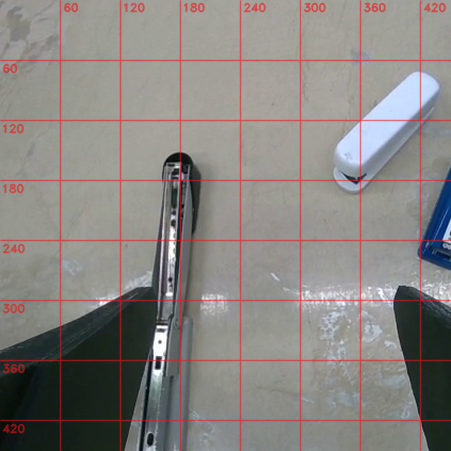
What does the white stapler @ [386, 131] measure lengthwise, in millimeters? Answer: 108 mm.
